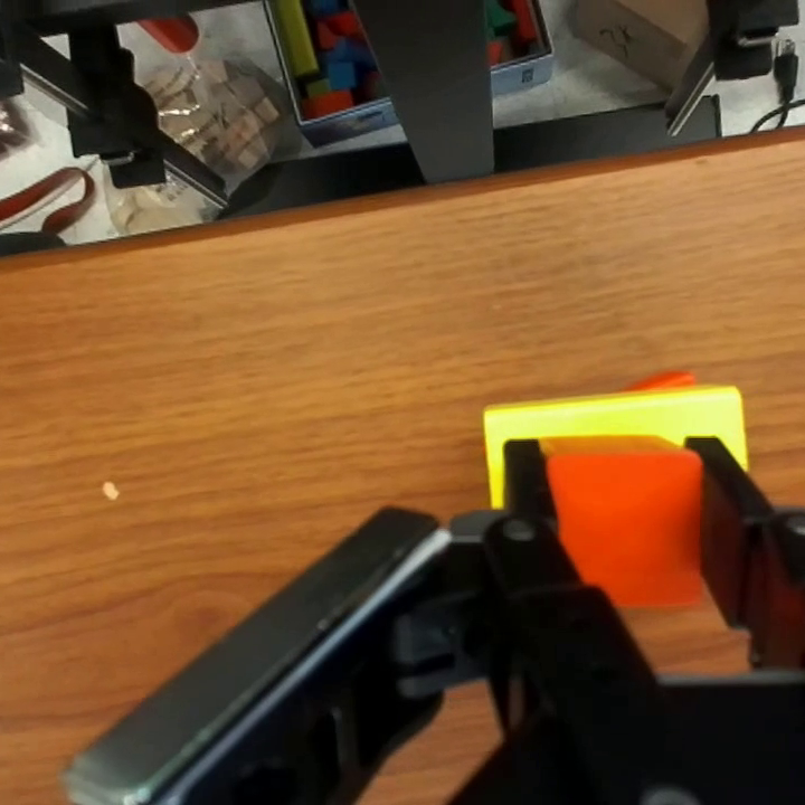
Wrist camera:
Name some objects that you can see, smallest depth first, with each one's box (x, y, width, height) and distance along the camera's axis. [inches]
yellow block: [484, 386, 264, 122]; 7.4 in
box of colorful blocks: [265, 0, 288, 146]; 37.3 in
cardboard box: [264, 1, 291, 145]; 38.3 in

